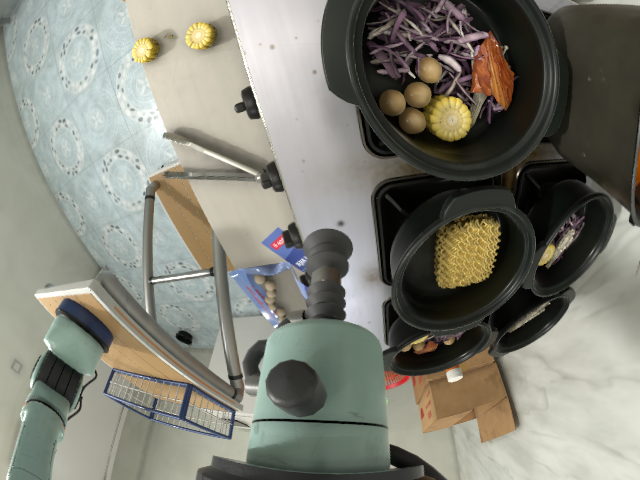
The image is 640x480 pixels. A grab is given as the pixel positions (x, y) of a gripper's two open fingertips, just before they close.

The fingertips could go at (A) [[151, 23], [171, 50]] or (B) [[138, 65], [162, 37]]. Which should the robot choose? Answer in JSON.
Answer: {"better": "B", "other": "slips"}

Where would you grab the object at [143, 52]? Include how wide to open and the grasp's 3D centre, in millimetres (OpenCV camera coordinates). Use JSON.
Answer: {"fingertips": [[146, 67], [152, 32]], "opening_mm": 62, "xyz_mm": [-274, -304, 252]}

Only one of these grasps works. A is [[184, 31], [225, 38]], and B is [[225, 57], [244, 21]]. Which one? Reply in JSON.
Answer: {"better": "A", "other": "misses"}

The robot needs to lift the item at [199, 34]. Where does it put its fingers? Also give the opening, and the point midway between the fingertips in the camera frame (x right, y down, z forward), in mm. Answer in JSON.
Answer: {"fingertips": [[197, 55], [211, 18]], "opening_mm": 62, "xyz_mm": [-170, -299, 255]}

